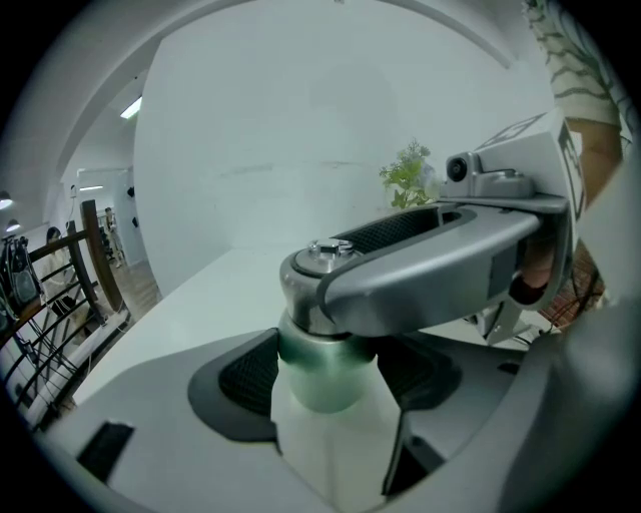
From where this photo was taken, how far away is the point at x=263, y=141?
16.7 in

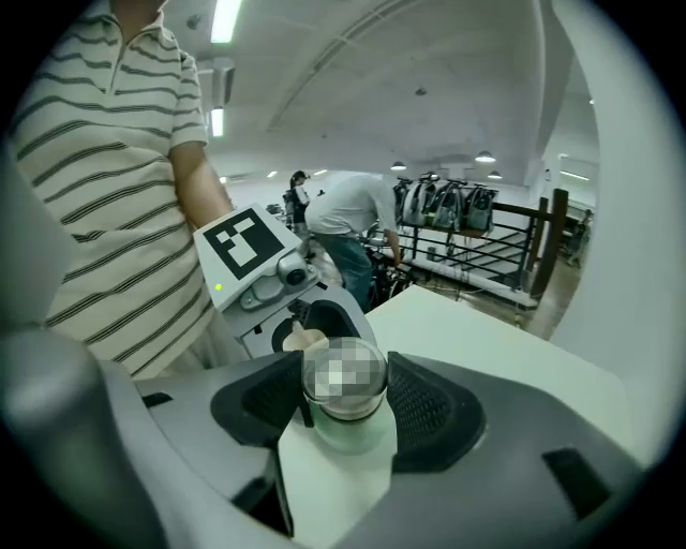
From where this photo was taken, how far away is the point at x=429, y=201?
51.4 in

